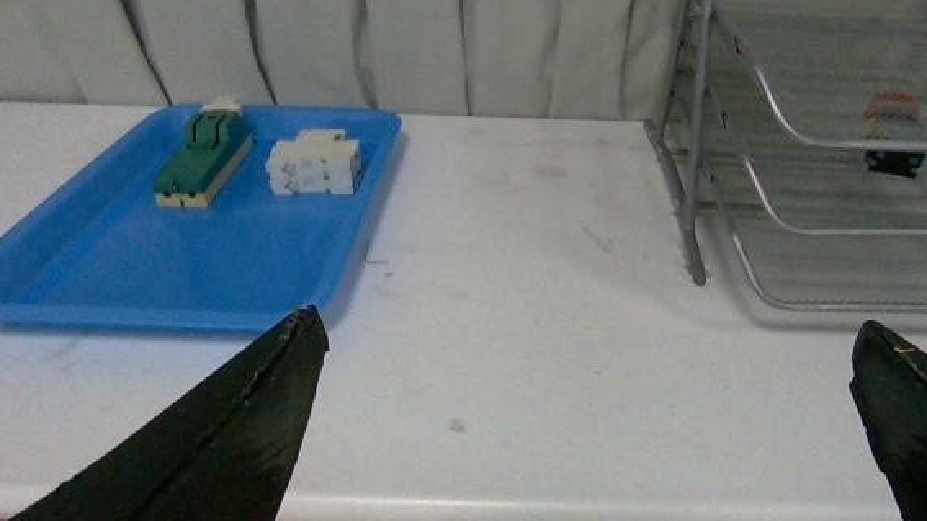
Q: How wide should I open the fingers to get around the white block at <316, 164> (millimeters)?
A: 84
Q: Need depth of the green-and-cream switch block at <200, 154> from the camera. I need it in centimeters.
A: 61.5
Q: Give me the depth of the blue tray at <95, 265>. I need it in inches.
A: 20.1
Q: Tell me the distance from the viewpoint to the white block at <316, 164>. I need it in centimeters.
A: 59.4
